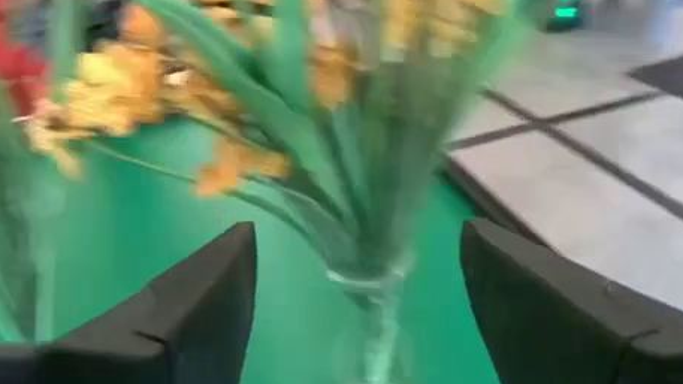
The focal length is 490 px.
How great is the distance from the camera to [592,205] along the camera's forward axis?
189.0 cm

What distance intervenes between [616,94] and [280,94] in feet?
9.46

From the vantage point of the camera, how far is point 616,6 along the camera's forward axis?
373.5cm

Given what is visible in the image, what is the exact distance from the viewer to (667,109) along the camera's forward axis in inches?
95.72

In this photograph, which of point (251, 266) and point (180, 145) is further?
point (180, 145)

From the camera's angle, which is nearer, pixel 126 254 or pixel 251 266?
pixel 251 266

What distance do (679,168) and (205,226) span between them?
214.0 cm

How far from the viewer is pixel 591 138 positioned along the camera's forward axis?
7.448 ft

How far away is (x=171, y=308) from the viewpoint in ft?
0.22

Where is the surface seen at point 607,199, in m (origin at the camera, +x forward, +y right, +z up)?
(1.910, 1.001, -0.025)

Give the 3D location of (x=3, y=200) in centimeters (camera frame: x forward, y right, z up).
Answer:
(21.3, -15.7, -0.4)

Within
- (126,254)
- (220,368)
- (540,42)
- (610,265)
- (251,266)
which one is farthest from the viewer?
(540,42)

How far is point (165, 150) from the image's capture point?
640mm

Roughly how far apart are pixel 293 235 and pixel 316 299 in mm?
87

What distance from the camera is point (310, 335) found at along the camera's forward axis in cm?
38.3

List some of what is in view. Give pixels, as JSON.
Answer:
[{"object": "clear glass vase", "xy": [374, 321]}]

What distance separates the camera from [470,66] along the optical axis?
0.18 meters

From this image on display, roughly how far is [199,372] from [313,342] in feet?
1.06
